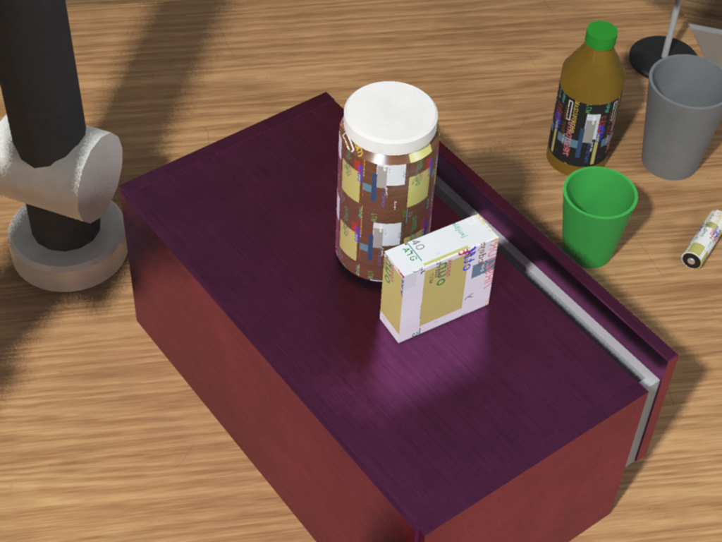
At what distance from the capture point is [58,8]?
43.29 inches

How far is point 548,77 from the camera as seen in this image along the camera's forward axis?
5.029 feet

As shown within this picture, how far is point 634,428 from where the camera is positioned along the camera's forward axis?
106.1 centimetres

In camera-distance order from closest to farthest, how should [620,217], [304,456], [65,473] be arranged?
1. [304,456]
2. [65,473]
3. [620,217]

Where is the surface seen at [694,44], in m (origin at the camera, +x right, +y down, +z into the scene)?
(0.384, -0.260, 1.582)

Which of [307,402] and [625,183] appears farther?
[625,183]

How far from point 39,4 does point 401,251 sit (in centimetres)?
34.8

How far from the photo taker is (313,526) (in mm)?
1115

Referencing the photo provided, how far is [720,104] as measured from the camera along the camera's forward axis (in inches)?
53.01

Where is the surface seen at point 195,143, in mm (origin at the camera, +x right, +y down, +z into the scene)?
(-173, -133, 1441)

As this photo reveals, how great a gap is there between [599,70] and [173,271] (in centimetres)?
47.9

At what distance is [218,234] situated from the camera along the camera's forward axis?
1123mm

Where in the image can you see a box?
(438,277)

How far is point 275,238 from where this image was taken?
3.685ft

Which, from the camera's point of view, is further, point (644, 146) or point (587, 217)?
point (644, 146)

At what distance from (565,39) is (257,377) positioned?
692mm

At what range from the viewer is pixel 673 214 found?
1395 mm

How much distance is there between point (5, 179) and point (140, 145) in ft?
0.780

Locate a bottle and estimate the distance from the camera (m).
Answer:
(586, 102), 1.353 m
